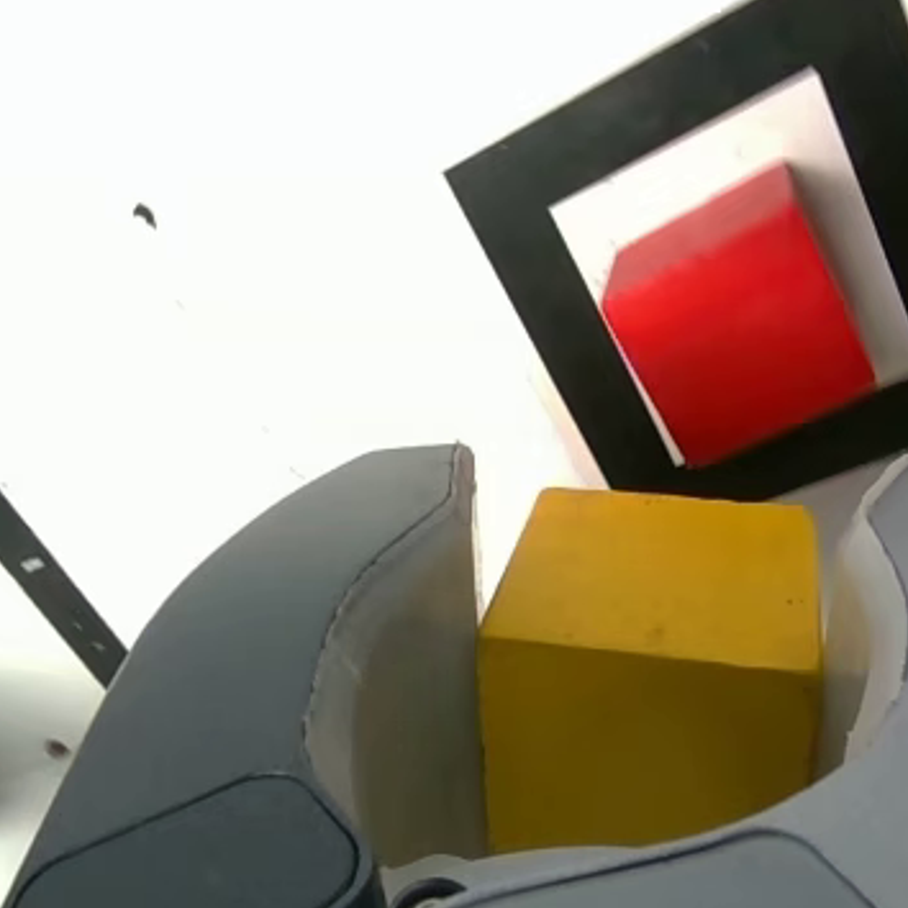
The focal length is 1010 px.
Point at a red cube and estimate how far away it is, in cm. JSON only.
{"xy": [727, 316], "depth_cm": 19.0}
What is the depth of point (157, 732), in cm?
8.2
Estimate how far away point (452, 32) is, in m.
0.21
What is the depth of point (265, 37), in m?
0.22
